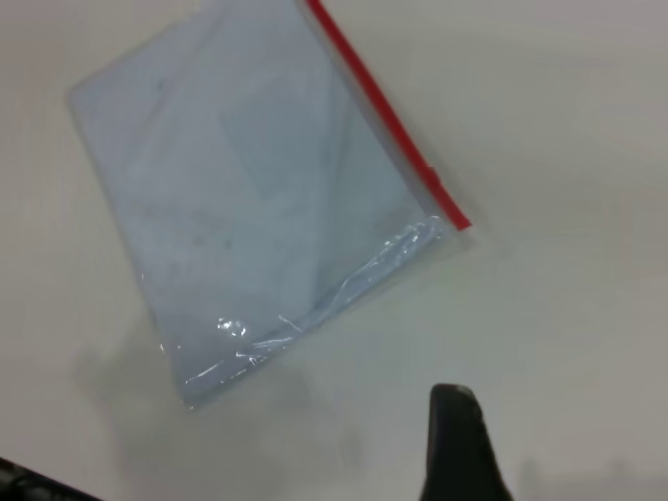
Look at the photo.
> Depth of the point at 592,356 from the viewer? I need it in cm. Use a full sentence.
The depth of the point at 592,356 is 38.1 cm.
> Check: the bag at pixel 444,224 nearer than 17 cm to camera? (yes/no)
no
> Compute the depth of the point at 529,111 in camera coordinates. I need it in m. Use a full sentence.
The range from the camera to the point at 529,111 is 0.437 m.
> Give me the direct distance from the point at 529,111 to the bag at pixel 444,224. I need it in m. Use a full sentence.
The straight-line distance between the point at 529,111 and the bag at pixel 444,224 is 0.099 m.
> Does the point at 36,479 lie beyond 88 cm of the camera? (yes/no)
no
